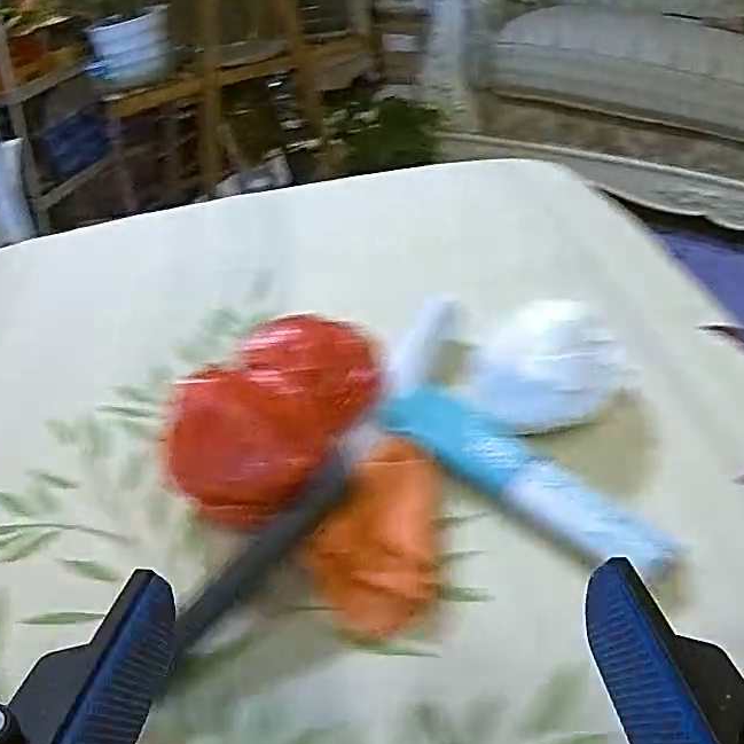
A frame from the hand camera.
Q: Sorting the image centre and the white tissue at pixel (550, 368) by x descending, which comes first, the centre or the object?
A: the object
Q: Suppose two grippers wait at opposite side edges of the image. Which one, left or right, has the shorter reach to the white tissue?
A: right
